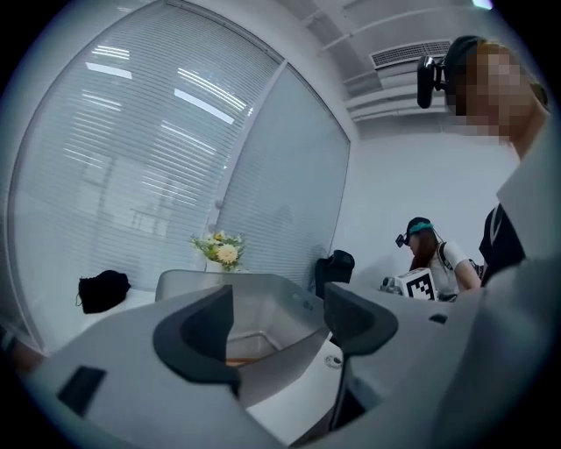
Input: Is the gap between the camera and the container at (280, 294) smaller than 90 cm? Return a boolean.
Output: true
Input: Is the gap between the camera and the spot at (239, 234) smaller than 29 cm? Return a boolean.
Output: false
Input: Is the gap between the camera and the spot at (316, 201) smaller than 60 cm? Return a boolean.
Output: false
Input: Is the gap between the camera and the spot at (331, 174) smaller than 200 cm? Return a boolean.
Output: true
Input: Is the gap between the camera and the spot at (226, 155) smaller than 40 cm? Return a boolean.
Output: false
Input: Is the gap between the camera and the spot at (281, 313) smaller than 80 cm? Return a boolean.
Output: true
